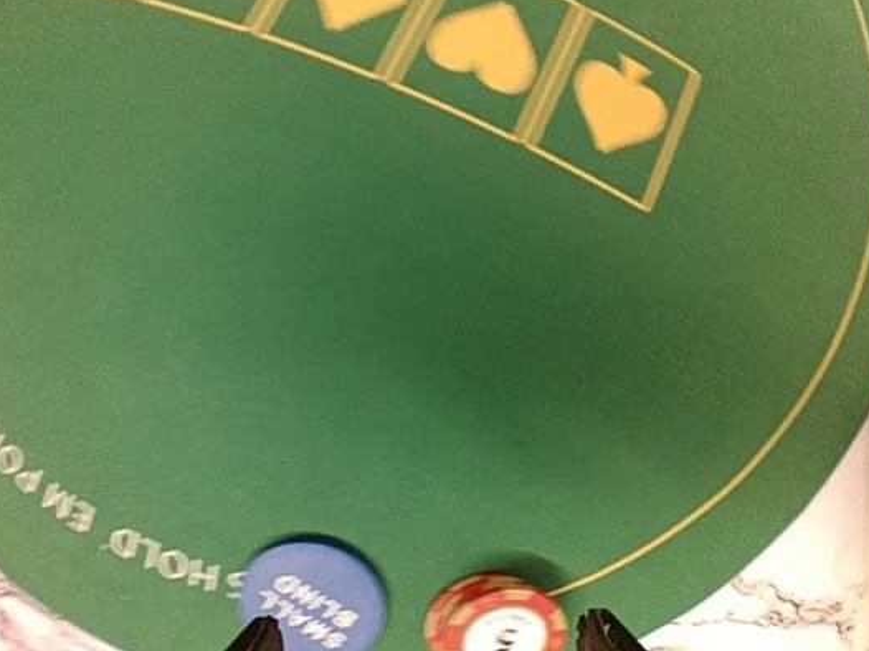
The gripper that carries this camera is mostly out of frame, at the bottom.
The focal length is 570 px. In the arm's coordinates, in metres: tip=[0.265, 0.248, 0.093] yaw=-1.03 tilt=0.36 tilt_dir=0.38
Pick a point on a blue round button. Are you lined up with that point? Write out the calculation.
Blue round button: pixel (327, 600)
Going straight down, the gripper lands at: (414, 502)
Gap right in the picture ≈ -0.029 m
Gap up in the picture ≈ -0.033 m
Picture right, in the arm's axes = (cos(yaw), sin(yaw)) = (cos(-1.03), sin(-1.03)) = (0.515, -0.857)
Picture up, in the arm's axes = (-sin(yaw), cos(yaw)) = (0.857, 0.515)
Move = gap right × picture right + gap up × picture up = -0.029 × (0.515, -0.857) + (-0.033) × (0.857, 0.515) = (-0.043, 0.008) m
Target = tip + move = (0.265, 0.248) + (-0.043, 0.008) = (0.222, 0.256) m
Distance to move = √((-0.043)² + 0.008²) = 0.044 m
Lined up (within 0.02 m)? 0.044 ≥ 0.02, so no
